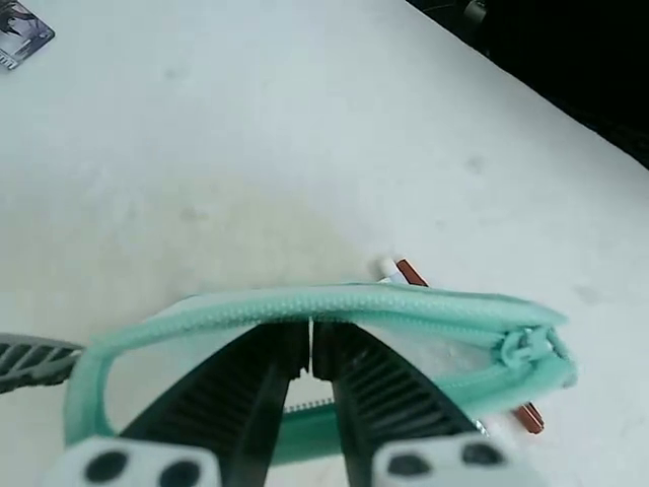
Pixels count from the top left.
The z-distance from the camera to the point at (400, 195) is 359 mm.
Comparing the point at (57, 54) with the point at (73, 339), the object at greater depth is the point at (57, 54).
Straight-line distance, the point at (229, 157) to the point at (334, 254): 111 mm.
As far as I can tell, the point at (256, 352) is 114 mm from the camera.
From the lens, the point at (334, 254) is about 334 mm away.
From the point at (400, 195) to the point at (340, 196) it is 48 mm.
A straight line from the point at (256, 352) to the point at (57, 54) would be 369 mm long.
As far as I can tell, the point at (229, 157) is 352 mm from the camera.
